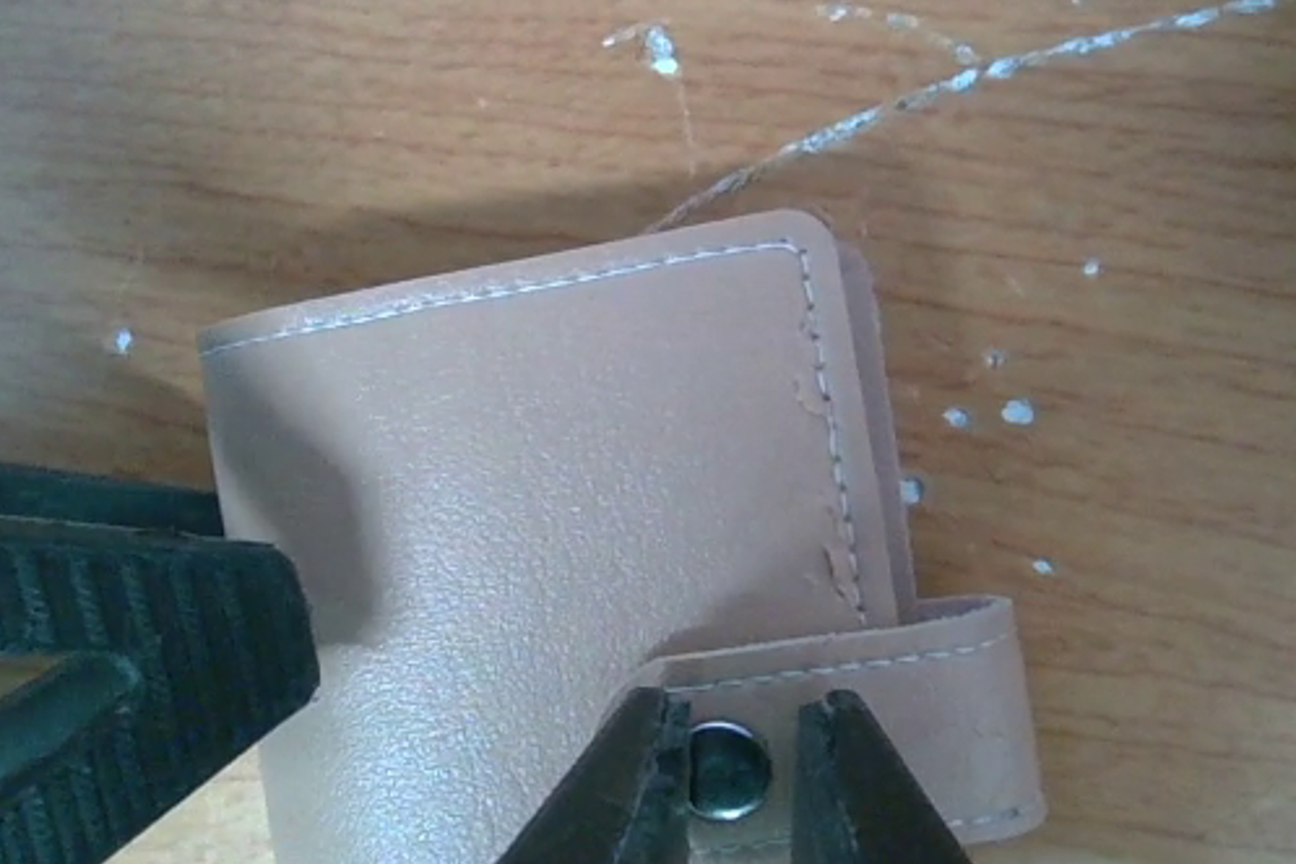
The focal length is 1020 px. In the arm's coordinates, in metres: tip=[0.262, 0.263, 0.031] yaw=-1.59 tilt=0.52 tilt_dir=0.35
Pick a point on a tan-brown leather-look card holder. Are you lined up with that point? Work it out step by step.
Tan-brown leather-look card holder: at (566, 480)
Where the gripper would land: (751, 732)
Offset right in the image ≈ -0.018 m
Offset up in the image ≈ 0.024 m
Image right, in the arm's axes = (cos(yaw), sin(yaw)) = (cos(-1.59), sin(-1.59)) = (-0.019, -1.000)
Image up, in the arm's axes = (-sin(yaw), cos(yaw)) = (1.000, -0.019)
Move = offset right * image right + offset up * image up = -0.018 * (-0.019, -1.000) + 0.024 * (1.000, -0.019) = (0.024, 0.018) m
Target = tip + move = (0.262, 0.263) + (0.024, 0.018) = (0.286, 0.281) m
Length of the move = sqrt(0.024^2 + 0.018^2) = 0.030 m
Lined up (within 0.02 m)? 0.030 >= 0.02, so no
